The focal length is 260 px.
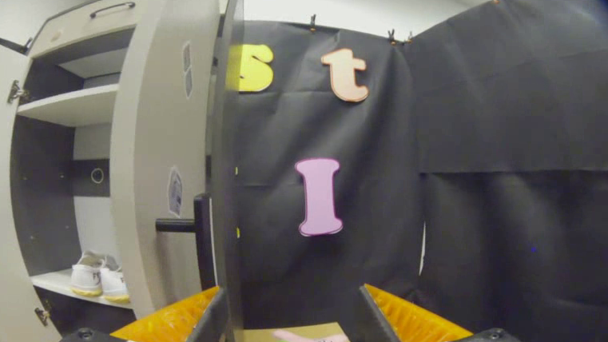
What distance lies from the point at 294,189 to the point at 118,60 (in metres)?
0.755

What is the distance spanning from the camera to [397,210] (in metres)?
0.980

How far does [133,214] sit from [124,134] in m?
0.052

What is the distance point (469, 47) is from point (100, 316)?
1601mm

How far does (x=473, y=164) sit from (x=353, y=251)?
588mm

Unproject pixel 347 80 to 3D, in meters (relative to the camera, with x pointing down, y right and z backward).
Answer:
(-0.431, 0.182, -0.998)

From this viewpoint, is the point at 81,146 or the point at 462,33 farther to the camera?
the point at 462,33

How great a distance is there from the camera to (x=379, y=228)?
964 millimetres

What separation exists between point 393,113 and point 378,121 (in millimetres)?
95

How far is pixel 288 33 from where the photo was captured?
986 mm

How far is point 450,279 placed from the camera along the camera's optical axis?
31.92 inches

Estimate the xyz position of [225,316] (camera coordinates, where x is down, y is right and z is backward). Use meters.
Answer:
(0.100, -0.047, -0.127)

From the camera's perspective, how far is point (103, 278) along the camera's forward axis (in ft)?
1.038

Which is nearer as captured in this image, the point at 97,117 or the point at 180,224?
the point at 180,224

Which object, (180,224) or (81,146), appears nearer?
(180,224)

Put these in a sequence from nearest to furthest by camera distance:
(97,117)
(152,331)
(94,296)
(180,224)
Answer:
(152,331) → (180,224) → (94,296) → (97,117)

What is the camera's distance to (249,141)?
90.4 centimetres

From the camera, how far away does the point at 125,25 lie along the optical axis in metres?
0.329

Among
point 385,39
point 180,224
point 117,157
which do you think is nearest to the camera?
point 117,157

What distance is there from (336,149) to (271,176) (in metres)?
0.273

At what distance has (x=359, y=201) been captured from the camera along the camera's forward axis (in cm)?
95.9

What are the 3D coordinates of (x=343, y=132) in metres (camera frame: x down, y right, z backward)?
(-0.171, 0.155, -0.972)

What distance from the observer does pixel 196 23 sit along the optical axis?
22.4 cm
